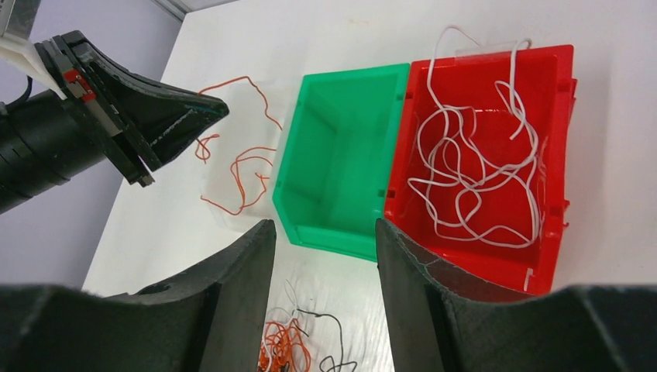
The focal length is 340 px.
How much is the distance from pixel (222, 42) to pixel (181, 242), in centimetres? 37.0
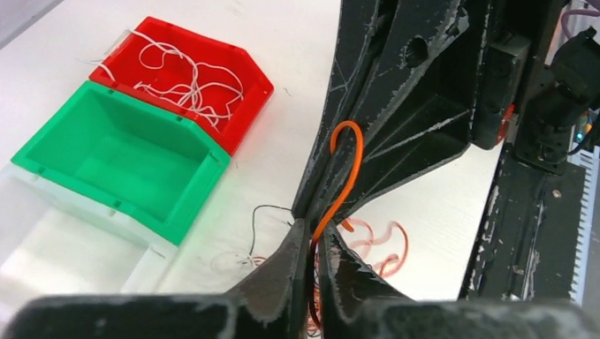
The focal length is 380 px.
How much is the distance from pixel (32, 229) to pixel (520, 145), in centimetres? 62.2
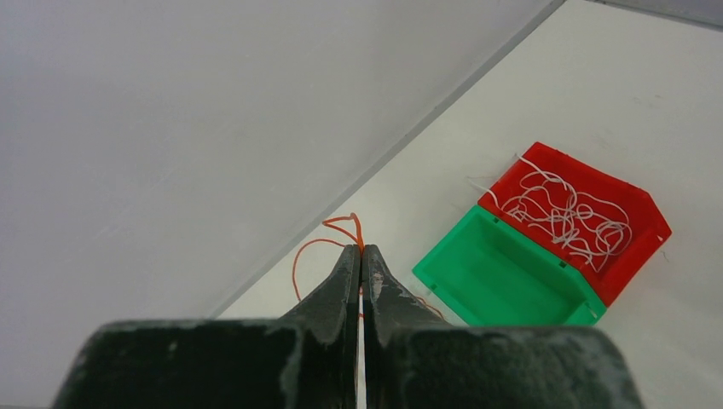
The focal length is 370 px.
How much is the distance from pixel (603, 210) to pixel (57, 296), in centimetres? 68.1
